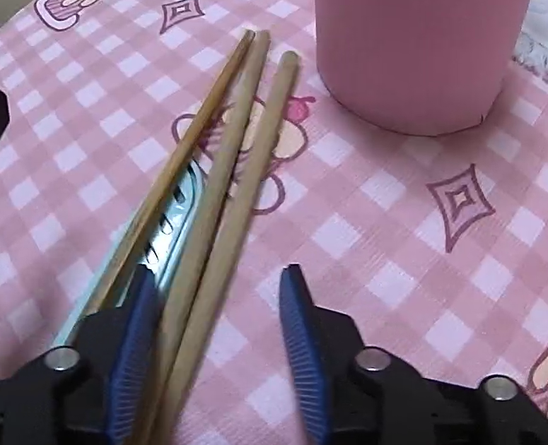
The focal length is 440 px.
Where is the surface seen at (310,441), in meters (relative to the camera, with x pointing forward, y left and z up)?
(0.112, -0.012, -0.062)

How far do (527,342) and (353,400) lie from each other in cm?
7.5

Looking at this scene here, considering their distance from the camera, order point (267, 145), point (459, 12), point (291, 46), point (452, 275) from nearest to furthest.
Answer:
point (459, 12) → point (452, 275) → point (267, 145) → point (291, 46)

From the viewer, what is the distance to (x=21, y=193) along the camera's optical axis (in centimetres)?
15.5

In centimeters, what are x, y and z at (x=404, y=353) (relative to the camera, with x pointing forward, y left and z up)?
(12.2, -3.9, -3.9)

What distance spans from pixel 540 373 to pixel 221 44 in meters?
0.183

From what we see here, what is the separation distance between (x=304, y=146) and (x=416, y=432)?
111 mm

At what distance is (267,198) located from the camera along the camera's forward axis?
0.148 metres

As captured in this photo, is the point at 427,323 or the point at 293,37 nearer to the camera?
the point at 427,323

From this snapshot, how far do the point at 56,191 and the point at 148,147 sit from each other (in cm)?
4.1

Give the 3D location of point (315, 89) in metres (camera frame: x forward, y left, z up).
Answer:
(0.169, -0.017, 0.053)

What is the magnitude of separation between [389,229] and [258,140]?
0.056 metres

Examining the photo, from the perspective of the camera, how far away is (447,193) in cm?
14.4

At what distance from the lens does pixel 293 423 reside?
115 mm

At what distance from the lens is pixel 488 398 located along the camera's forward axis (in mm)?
75

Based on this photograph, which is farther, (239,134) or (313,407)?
(239,134)

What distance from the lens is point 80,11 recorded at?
21.0 cm

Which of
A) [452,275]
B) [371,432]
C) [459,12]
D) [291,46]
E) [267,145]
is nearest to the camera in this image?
[371,432]

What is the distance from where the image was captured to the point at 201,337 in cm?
12.6

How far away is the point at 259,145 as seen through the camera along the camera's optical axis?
0.155 m

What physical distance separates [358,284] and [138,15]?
0.173 m

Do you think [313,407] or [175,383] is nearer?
[313,407]

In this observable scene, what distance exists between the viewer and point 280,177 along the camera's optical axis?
5.97 inches
